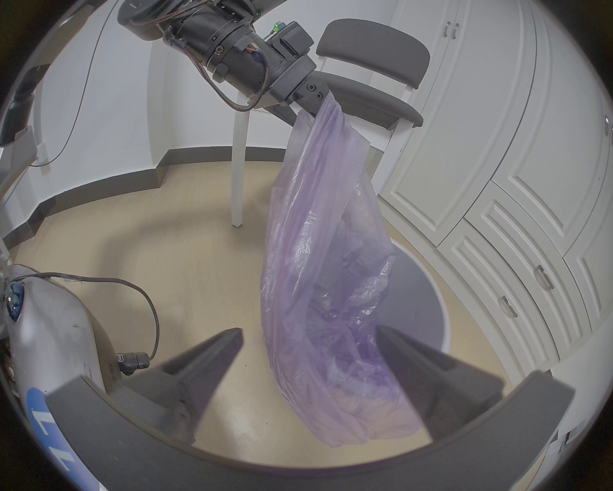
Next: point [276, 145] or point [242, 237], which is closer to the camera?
Point [242, 237]

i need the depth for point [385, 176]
11.3 in

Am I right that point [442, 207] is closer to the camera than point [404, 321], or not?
Nope

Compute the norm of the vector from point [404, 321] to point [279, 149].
45.8 in

